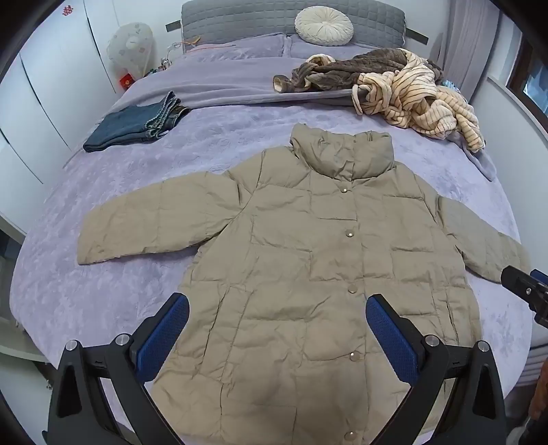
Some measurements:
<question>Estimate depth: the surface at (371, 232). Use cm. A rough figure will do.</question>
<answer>roughly 36 cm</answer>
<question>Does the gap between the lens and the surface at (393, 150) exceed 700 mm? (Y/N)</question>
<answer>N</answer>
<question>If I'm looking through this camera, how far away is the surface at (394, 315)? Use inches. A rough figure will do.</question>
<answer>roughly 3 in</answer>
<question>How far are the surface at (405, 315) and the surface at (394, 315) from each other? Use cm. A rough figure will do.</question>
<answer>roughly 25 cm</answer>
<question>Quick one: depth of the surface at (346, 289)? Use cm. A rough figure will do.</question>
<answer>roughly 30 cm</answer>
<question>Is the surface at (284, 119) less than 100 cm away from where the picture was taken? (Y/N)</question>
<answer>Y</answer>
